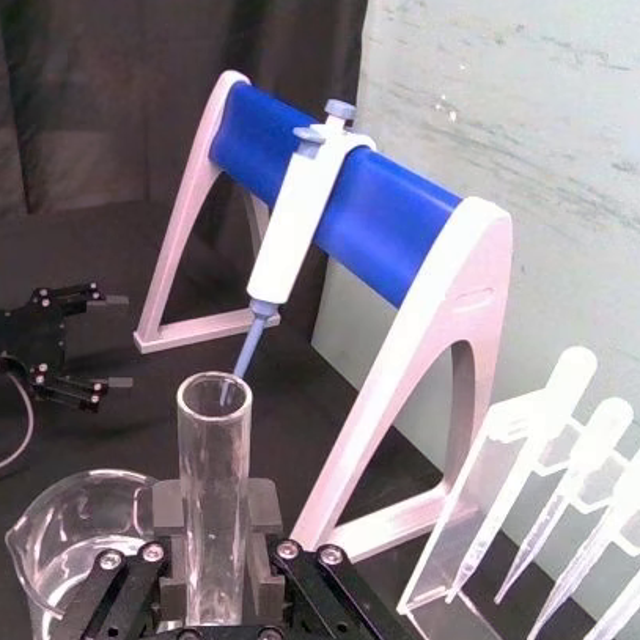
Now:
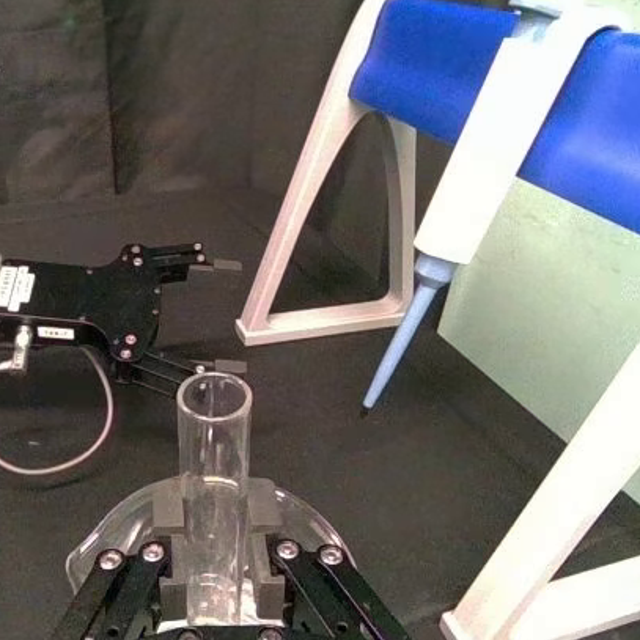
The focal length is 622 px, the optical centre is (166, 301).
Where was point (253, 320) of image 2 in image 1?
[147, 331]
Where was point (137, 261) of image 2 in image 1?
[45, 302]
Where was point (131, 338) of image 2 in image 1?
[43, 366]
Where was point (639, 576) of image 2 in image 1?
[413, 510]
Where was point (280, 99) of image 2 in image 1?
[170, 125]
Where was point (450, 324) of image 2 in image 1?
[328, 309]
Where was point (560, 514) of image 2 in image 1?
[339, 476]
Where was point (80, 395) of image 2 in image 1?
[4, 406]
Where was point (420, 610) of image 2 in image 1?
hidden
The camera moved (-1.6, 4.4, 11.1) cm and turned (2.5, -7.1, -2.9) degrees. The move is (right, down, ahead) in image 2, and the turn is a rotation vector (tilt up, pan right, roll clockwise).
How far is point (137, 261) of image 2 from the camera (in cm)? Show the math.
Same point in image 1: (45, 302)
Lens distortion: small
With the camera's turn undone = (45, 302) rotated by (-2.5, 7.1, 2.9) degrees = (123, 325)
Shift in y = 325 - 261 = 64 px
Pixels from centre = 325 - 301 = 24 px
Depth = (focal length · move down - pixels from centre · move ahead) / shift = (622 · 4.4 - 24 · 11.1) / 64 = (2736.8 - 266.4) / 64 = 2470.4 / 64 = 38.6 cm
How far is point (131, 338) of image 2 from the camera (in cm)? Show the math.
Same point in image 1: (43, 366)
Lens distortion: small
With the camera's turn undone = (43, 366) rotated by (-2.5, 7.1, 2.9) degrees = (117, 388)
Shift in y = 388 - 338 = 50 px
Pixels from centre = 388 - 301 = 87 px
Depth = (focal length · move down - pixels from centre · move ahead) / shift = (622 · 4.4 - 87 · 11.1) / 50 = (2736.8 - 965.7) / 50 = 1771.1 / 50 = 35.4 cm
